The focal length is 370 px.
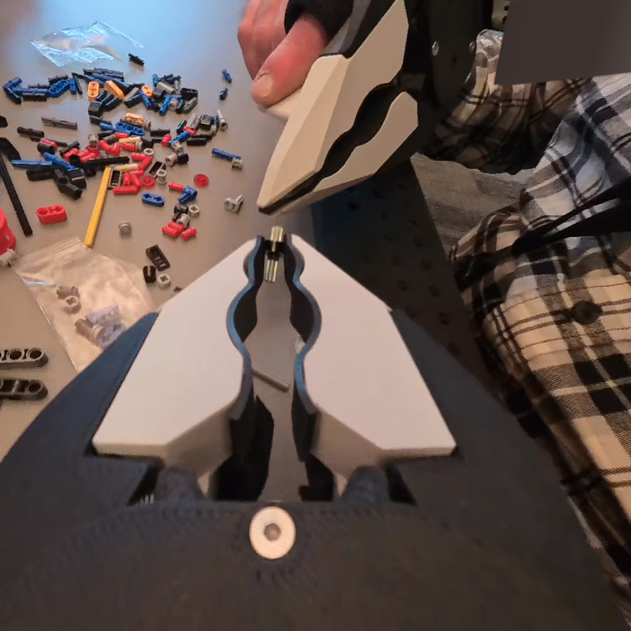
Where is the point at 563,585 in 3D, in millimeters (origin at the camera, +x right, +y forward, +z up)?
(32, 56, -34)

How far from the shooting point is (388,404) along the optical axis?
0.075 m

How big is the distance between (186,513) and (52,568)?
0.055ft

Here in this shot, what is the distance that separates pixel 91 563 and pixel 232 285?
68 millimetres

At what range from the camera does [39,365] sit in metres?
0.164

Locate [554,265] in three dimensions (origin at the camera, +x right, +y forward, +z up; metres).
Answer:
(0.141, 0.235, 0.033)

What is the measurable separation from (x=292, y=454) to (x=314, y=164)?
0.448 feet

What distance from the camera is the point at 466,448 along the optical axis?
0.070 meters

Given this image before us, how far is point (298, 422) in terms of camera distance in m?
0.078

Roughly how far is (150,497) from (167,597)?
0.018 meters

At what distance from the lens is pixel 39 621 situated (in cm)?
4.2

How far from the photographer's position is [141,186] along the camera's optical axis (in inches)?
9.30

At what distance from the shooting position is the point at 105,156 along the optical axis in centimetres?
23.9

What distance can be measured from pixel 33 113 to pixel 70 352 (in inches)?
8.13

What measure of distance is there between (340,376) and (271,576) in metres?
0.038

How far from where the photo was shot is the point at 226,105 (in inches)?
12.62

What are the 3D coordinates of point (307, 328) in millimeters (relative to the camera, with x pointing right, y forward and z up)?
(-3, 103, -3)

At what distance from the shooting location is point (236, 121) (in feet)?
1.022
